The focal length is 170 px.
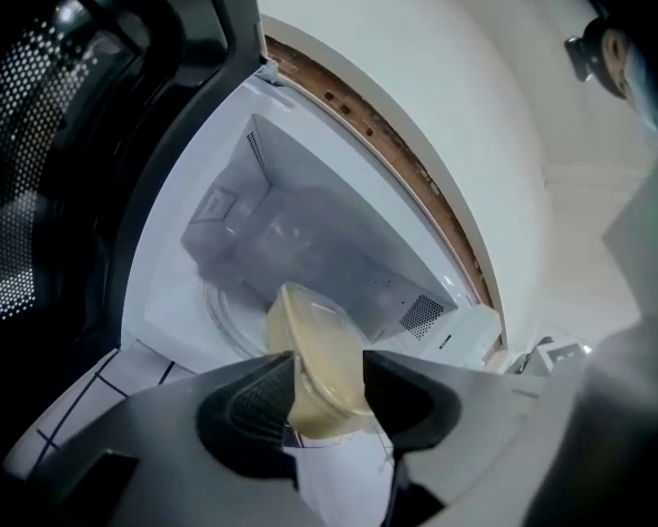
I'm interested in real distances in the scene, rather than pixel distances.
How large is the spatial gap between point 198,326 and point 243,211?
0.239m

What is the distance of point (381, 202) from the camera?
0.116 metres

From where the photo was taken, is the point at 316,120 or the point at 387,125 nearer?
the point at 316,120

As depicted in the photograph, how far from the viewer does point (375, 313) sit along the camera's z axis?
293 mm

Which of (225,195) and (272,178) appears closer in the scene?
(225,195)

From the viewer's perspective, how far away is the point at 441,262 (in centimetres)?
14.7

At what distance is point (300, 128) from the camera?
0.295ft

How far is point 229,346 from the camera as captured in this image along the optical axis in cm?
13.4

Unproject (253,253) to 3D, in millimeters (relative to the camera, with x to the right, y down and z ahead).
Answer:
(-170, -23, 357)

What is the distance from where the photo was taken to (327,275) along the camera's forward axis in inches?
16.54

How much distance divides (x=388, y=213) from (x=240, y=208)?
277 mm

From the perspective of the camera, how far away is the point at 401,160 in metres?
0.576

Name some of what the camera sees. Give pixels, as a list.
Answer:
- dark microwave door [56,153]
- glass turntable [228,314]
- container [321,357]

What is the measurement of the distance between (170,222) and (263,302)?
20.1 cm

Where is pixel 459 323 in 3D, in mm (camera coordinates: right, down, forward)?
(182, 81, 191)

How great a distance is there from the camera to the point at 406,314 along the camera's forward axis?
241 millimetres

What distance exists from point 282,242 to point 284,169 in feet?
0.719

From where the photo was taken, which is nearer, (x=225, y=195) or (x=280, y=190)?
(x=225, y=195)
